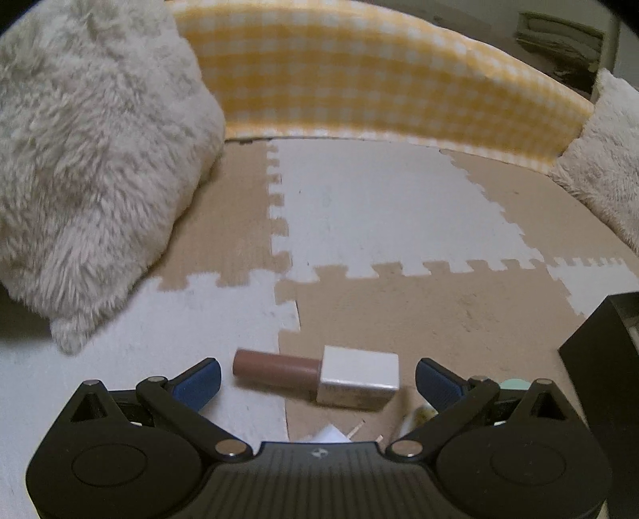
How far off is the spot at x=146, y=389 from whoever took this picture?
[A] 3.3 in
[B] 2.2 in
[A]
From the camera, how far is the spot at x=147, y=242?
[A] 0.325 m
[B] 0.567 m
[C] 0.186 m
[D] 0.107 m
[C]
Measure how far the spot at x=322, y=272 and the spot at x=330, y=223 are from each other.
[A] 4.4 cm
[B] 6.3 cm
[B]
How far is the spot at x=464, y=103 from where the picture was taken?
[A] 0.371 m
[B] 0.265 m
[A]
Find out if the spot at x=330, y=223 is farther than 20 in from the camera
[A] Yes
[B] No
[B]
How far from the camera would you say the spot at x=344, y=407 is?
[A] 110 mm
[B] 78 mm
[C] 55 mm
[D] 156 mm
[D]
